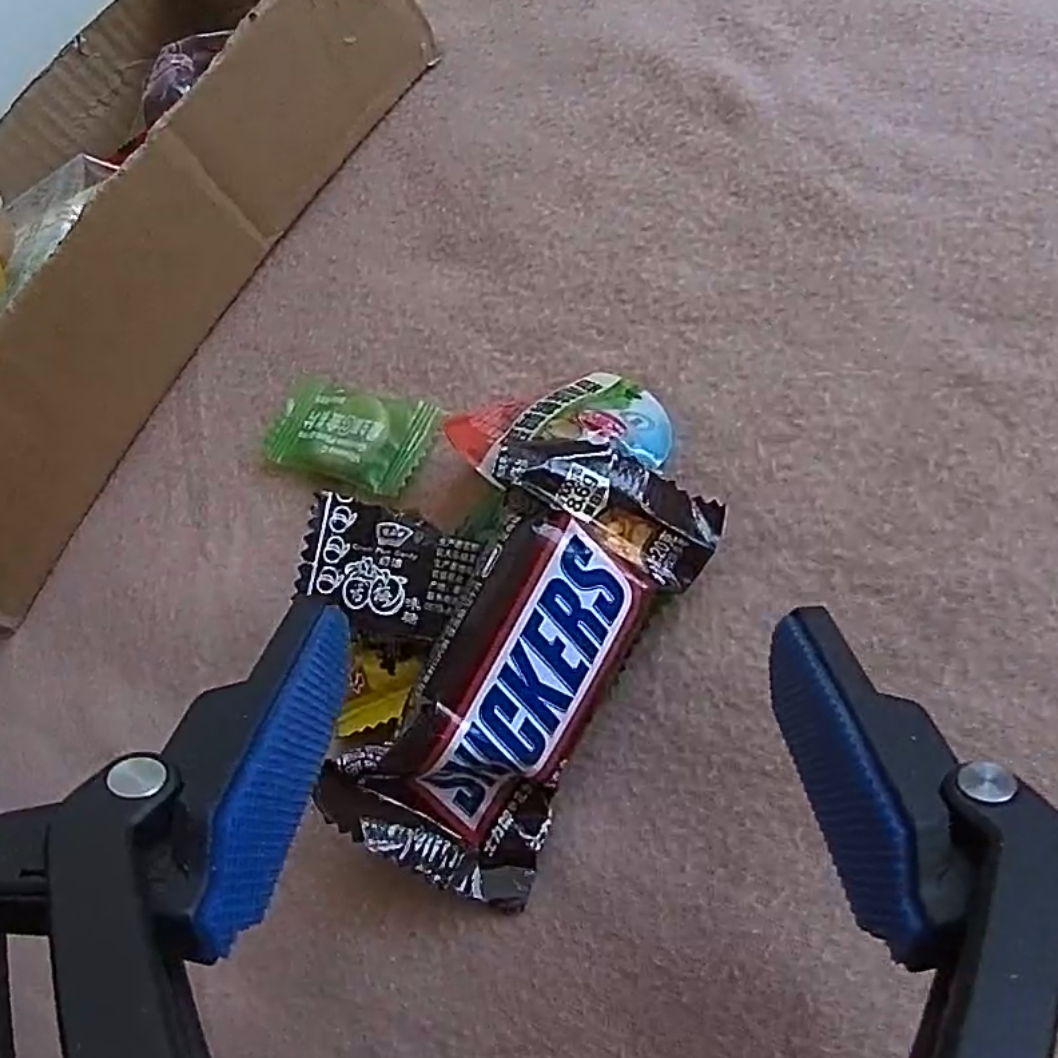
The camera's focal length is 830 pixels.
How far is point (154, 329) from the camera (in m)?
0.220
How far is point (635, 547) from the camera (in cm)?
14.0
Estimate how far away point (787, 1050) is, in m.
0.096
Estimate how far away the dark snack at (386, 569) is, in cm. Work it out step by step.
Physical size: about 2.5 cm
Endpoints: (366, 640), (403, 512)
Size in pixels = sqrt((403 - 366)^2 + (640 - 512)^2) = 133 px
Depth = focal length * physical size / size in pixels = 830 * 2.5 / 133 = 15.6 cm
